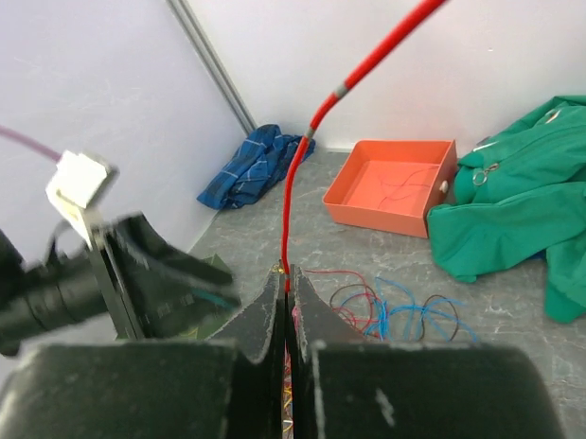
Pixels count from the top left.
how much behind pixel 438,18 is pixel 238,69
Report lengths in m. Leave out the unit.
0.319

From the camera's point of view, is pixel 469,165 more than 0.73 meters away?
no

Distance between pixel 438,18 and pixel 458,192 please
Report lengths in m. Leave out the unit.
0.274

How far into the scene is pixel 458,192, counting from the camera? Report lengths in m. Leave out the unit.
0.563

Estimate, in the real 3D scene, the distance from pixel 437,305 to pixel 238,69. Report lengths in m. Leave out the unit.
0.694

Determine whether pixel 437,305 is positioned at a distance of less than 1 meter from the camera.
yes

